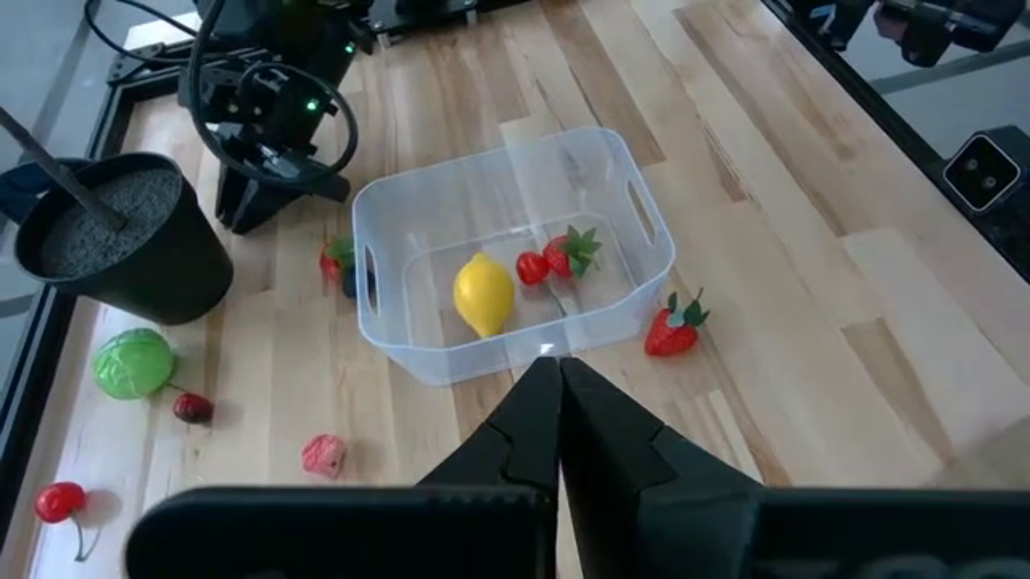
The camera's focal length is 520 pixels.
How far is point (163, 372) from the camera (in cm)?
38.1
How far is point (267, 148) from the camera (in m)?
0.423
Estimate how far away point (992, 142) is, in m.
0.352
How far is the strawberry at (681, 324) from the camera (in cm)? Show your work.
Actual size ≈ 2.8 cm
Edge pixels: (657, 315), (697, 331)
Size in pixels = √((697 − 657)² + (331 − 315)²) = 43 px
Distance = focal length × actual size ÷ size in pixels = 520 × 2.8 ÷ 43 = 33.9 cm
